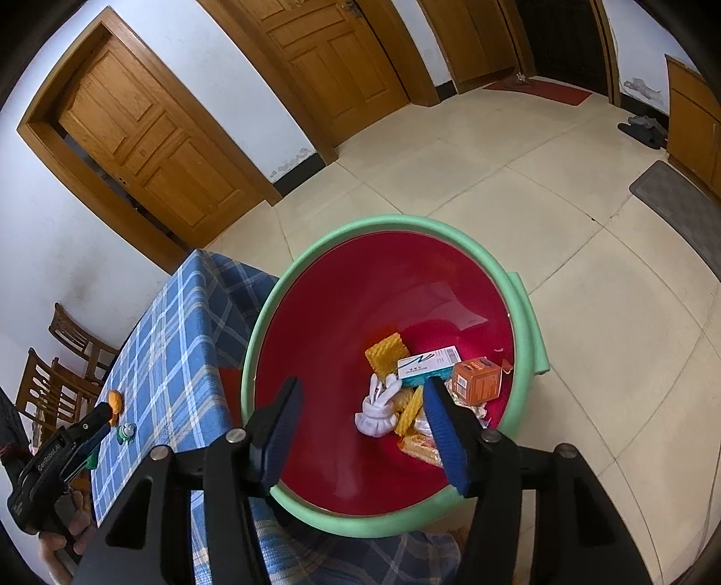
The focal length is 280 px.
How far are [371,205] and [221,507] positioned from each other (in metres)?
1.25

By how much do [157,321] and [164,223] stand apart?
1.91 metres

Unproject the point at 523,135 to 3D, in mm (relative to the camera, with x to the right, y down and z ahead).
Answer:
(810, -887, 993)

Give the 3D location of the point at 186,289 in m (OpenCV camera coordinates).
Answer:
(-0.254, -0.034, 0.345)

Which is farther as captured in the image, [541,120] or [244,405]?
[541,120]

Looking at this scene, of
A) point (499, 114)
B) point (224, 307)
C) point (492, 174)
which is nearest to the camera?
point (224, 307)

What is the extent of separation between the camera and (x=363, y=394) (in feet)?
1.29

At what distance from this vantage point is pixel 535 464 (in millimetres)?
63

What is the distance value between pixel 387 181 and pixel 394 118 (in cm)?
87.4

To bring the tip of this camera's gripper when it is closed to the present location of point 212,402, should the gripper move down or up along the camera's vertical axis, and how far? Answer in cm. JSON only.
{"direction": "down", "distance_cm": 3.9}

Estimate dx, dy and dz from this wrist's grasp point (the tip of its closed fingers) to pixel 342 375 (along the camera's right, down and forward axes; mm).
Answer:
(-26, 48, 235)

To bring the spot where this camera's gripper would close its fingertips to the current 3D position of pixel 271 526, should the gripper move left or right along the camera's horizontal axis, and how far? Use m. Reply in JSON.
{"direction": "left", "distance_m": 0.060}

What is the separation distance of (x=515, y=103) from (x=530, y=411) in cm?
178.8

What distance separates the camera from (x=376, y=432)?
338 millimetres

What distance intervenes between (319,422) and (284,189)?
1.68 m

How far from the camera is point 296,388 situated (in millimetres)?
108

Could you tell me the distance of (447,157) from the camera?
1.13 m

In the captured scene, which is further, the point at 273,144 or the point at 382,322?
the point at 273,144

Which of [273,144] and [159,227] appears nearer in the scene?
[273,144]

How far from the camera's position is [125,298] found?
1.57m

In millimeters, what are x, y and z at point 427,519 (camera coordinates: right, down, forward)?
(34, 106, 109)

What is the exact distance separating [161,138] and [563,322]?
7.477ft

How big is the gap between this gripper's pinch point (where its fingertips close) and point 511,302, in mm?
102

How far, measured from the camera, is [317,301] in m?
0.29

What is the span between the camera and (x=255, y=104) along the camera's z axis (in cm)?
116.6

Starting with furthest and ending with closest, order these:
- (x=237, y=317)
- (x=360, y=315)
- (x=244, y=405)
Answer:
(x=237, y=317) → (x=360, y=315) → (x=244, y=405)

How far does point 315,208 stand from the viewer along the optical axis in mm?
1395
